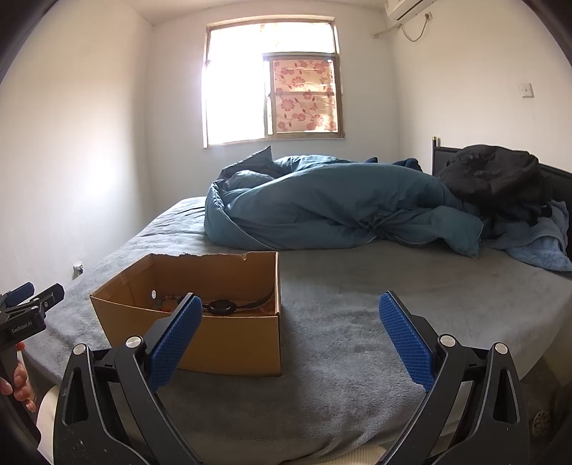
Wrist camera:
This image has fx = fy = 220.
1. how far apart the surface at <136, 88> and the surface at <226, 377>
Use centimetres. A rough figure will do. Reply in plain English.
Taking depth into account, the surface at <136, 88> and the surface at <226, 377> are 248cm apart.
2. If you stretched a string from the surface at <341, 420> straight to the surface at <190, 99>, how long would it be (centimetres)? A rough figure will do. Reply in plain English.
The surface at <190, 99> lies at a distance from the surface at <341, 420> of about 241cm.
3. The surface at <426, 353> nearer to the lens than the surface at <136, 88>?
yes
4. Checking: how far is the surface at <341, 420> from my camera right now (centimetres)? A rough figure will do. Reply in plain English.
The camera is separated from the surface at <341, 420> by 18cm.
